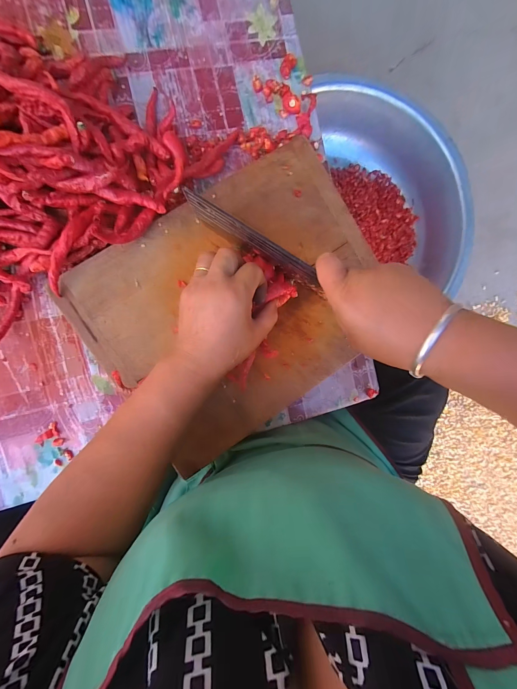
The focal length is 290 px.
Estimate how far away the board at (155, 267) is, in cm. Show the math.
Opposite edges: (104, 369), (352, 216)
Real size ≈ 33.3 cm
Size in the image = √((352 − 104)² + (369 − 216)²) = 291 px
Depth = focal length × real size ÷ size in the image = 290 × 33.3 ÷ 291 = 33.2 cm
